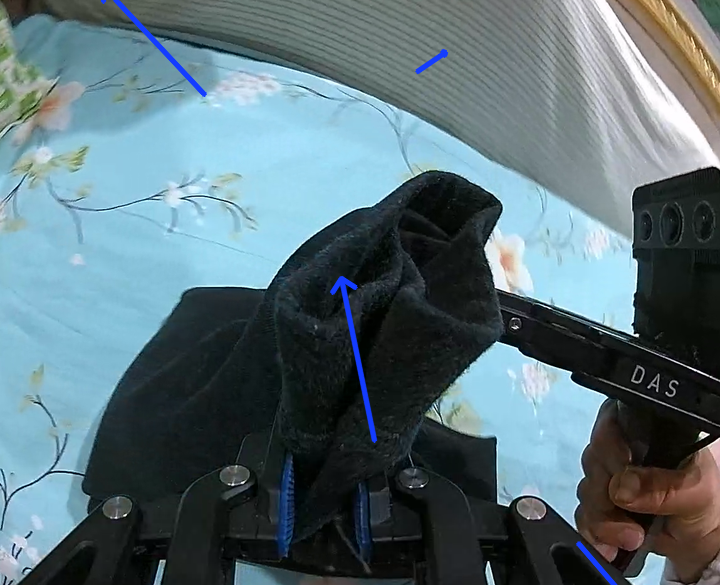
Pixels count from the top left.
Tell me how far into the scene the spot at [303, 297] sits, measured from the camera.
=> 7.6 centimeters or so.
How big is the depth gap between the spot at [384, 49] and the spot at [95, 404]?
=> The spot at [384, 49] is farther by 20.2 centimeters.
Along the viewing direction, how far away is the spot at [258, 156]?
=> The depth is 37.0 centimeters.
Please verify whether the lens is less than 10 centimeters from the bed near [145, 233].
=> Nope.
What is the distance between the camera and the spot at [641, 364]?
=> The spot at [641, 364] sits about 9.6 centimeters away.
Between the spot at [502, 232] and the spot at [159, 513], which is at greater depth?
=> The spot at [502, 232] is deeper.
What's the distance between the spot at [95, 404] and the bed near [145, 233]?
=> 15.1 centimeters or so.
